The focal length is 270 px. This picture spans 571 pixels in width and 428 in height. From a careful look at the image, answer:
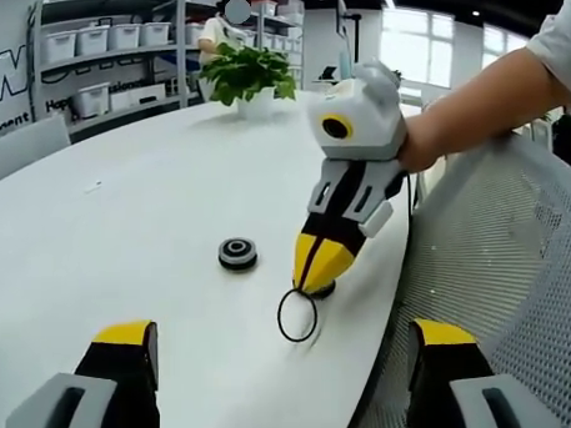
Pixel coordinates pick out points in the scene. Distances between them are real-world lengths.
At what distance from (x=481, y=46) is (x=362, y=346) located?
6152 mm

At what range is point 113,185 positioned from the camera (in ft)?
1.552

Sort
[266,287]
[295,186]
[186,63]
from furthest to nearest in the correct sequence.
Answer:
[186,63]
[295,186]
[266,287]

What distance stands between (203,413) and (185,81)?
2823mm

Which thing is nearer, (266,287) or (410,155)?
(410,155)

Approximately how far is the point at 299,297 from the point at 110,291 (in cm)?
21.2

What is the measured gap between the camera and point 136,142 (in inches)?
29.31

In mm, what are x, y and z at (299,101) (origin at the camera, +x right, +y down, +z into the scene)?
(72, -617, 1365)

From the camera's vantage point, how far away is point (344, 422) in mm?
148

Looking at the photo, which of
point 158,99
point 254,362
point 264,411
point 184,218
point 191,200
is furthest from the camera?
point 158,99

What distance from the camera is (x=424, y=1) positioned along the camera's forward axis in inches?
136.20

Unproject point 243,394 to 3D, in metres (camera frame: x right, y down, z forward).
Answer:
(-0.034, 0.140, 0.169)

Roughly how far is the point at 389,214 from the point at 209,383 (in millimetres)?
202

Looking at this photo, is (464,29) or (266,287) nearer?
(266,287)

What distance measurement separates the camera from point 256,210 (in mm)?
392

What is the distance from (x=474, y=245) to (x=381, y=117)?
15.6 cm

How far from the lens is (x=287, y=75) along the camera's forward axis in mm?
867

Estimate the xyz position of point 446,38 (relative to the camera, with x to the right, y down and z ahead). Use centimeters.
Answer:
(325.7, -358.5, 376.6)

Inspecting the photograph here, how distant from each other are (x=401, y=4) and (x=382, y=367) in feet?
20.367

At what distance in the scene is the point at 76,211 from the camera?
386 millimetres

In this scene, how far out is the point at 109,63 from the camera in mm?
1935

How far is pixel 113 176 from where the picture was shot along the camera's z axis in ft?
1.690

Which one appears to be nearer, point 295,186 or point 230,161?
point 295,186
